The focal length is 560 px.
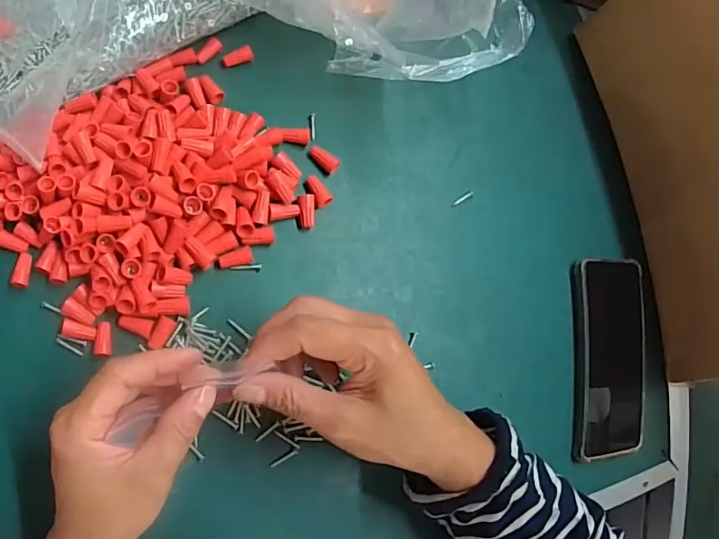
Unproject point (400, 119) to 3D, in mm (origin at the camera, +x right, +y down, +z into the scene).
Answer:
(35, -114, 423)

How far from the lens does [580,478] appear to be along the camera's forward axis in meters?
0.411

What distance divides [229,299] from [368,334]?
0.123m

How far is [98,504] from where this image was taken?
0.237 m

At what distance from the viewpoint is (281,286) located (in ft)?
1.215

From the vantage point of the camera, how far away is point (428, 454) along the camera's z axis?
28.3cm

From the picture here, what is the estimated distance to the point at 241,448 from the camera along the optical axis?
1.124ft

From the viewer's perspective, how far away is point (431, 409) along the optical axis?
0.286m

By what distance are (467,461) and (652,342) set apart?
0.268m

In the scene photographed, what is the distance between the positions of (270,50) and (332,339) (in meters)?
0.244

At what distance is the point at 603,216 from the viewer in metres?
0.473

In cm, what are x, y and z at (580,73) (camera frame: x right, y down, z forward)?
(23.1, -18.1, 50.0)

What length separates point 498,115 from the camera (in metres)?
0.460

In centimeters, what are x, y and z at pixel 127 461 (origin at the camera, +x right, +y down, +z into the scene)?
(-10.8, 9.7, 24.4)

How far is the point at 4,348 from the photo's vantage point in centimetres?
30.1

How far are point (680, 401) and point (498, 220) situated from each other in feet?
0.889
